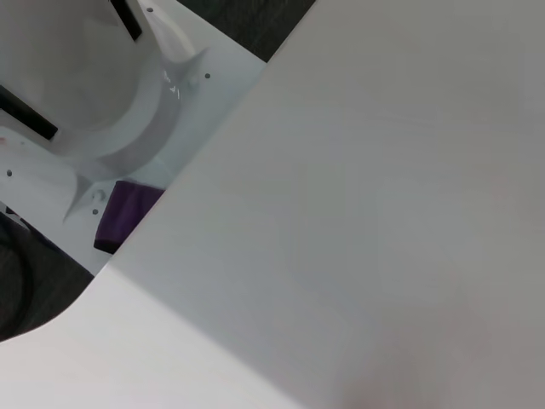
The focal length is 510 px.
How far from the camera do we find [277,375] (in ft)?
0.68

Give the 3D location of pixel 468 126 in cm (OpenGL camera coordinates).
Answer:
(8.3, 3.4, -22.6)

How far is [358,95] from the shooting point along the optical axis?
230mm

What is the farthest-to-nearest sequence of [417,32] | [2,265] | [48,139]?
1. [2,265]
2. [48,139]
3. [417,32]

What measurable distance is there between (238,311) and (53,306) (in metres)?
0.86

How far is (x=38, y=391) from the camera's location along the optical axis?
8.11 inches

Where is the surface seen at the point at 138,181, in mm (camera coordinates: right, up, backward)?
(-200, 35, -739)

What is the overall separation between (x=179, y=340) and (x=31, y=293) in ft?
2.85

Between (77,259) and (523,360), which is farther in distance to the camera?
(77,259)

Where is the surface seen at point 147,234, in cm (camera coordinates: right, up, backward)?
(-5.5, -1.2, -21.8)

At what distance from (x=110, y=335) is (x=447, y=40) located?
0.636 ft

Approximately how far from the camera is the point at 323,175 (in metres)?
0.22

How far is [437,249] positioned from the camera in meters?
0.22

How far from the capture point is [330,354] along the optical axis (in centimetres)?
20.8

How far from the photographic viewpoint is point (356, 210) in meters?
0.22

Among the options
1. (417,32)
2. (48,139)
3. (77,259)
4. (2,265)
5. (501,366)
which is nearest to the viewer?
(501,366)

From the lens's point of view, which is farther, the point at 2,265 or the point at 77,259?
the point at 2,265

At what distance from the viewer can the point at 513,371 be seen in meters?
0.21

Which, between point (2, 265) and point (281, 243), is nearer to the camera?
point (281, 243)

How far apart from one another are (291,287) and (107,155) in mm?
520

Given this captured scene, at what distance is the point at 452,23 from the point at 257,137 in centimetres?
10.3

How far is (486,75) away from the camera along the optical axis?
0.23 meters

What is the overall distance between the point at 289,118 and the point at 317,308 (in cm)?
8.3
